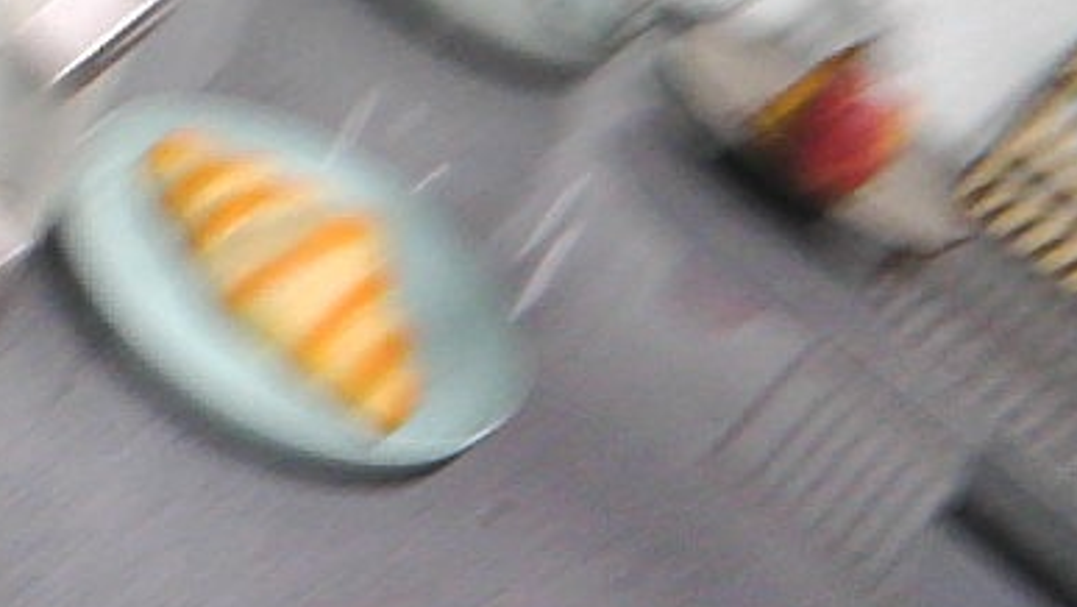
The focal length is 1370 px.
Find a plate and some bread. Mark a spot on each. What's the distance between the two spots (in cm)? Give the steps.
Plate: at (148, 290), depth ≈ 51.4 cm
Bread: at (296, 263), depth ≈ 51.6 cm
Difference across the image ≈ 5.6 cm
Depth difference = 51.6 − 51.4 = 0.2 cm
Distance = √(difference across the image² + depth difference²) = √(5.6² + 0.2²) = 5.6 cm
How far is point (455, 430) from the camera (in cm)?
54.5
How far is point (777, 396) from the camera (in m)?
0.711
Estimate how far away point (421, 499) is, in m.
0.512
